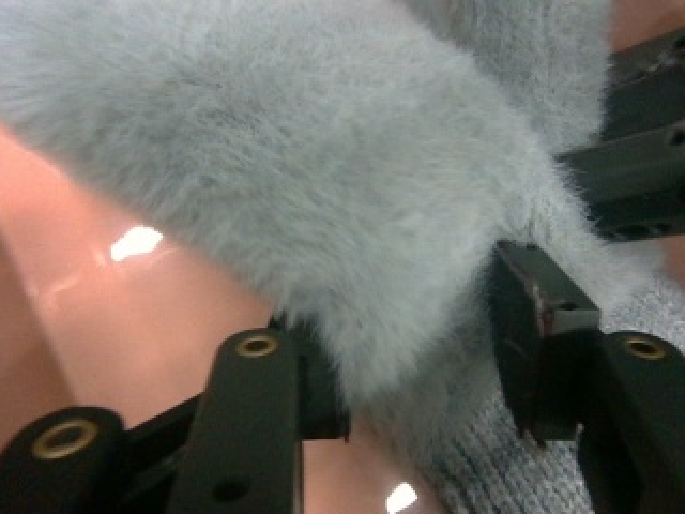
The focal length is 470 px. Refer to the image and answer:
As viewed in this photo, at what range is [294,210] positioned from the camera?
3.06 inches

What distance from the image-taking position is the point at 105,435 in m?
0.056

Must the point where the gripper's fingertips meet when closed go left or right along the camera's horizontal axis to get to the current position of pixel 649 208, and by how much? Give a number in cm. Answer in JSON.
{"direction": "right", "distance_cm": 3.6}

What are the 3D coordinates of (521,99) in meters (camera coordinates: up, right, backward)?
(0.034, 0.038, -0.096)

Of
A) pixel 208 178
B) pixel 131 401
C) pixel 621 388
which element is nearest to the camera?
pixel 621 388

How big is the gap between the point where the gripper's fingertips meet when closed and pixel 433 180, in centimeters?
3.4

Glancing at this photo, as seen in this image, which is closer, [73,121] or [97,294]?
[73,121]

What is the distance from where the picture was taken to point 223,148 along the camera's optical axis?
7.7cm

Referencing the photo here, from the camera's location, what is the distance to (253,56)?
0.272ft

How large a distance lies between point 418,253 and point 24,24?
0.235 ft

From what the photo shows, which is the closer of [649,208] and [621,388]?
[621,388]

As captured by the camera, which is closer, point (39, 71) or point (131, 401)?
point (39, 71)

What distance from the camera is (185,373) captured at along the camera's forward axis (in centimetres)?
14.6

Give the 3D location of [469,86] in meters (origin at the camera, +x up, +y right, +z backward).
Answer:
(0.035, 0.026, -0.092)

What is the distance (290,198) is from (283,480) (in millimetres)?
44

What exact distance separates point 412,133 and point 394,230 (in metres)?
0.020

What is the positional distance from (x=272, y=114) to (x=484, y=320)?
54 millimetres

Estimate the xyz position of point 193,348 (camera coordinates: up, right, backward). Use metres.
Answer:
(-0.028, -0.046, -0.148)

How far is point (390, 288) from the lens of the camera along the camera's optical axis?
79mm

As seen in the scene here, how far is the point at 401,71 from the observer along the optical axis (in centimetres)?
9.0

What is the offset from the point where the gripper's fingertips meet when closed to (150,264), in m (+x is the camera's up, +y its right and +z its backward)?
(0.005, -0.079, -0.041)

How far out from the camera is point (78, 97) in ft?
0.243

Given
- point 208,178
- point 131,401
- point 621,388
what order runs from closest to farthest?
point 621,388 → point 208,178 → point 131,401

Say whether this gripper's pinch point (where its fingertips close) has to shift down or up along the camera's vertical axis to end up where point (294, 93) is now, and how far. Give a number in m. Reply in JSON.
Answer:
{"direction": "up", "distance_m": 0.036}

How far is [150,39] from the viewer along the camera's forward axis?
78 millimetres

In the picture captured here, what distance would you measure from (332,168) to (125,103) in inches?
1.34

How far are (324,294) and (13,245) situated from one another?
124mm
